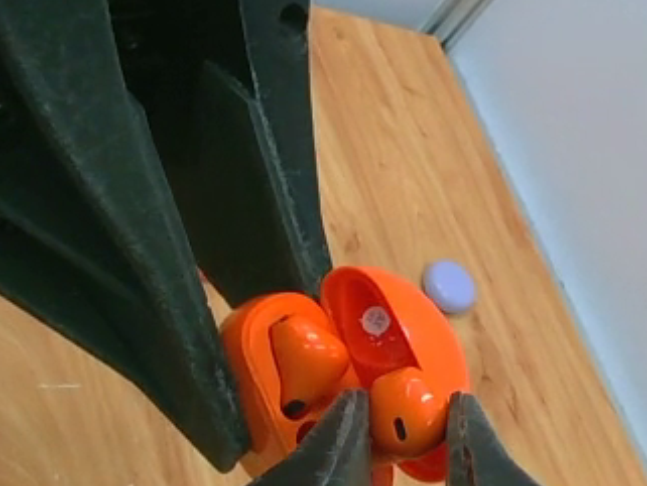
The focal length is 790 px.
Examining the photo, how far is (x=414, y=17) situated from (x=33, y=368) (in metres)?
0.631

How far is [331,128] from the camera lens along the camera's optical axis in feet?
2.406

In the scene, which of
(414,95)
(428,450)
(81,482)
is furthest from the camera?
(414,95)

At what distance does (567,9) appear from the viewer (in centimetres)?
81.5

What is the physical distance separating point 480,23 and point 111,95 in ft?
2.748

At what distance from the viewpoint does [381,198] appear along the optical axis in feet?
2.339

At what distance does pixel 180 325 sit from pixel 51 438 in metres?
0.335

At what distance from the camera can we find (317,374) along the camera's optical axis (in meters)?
0.148

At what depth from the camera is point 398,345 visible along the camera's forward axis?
0.486 feet

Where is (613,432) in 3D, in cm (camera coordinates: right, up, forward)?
(27.1, -17.7, 69.5)

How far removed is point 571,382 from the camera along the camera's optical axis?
2.316 ft

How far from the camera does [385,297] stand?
0.150 m

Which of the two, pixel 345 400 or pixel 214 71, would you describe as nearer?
pixel 345 400

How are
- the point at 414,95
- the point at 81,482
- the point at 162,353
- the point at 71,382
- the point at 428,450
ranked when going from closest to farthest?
the point at 428,450 < the point at 162,353 < the point at 81,482 < the point at 71,382 < the point at 414,95

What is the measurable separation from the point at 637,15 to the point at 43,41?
729mm

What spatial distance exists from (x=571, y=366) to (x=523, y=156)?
0.257 metres

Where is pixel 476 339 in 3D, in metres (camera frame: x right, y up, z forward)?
(0.134, -0.085, 0.672)

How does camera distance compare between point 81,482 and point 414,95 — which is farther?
point 414,95

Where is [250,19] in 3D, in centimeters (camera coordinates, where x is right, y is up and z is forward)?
(-1.3, 4.2, 15.6)

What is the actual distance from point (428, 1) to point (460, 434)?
0.861m

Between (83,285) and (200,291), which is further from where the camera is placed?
(83,285)

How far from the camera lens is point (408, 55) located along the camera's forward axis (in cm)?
87.4

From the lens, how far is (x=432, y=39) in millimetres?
925
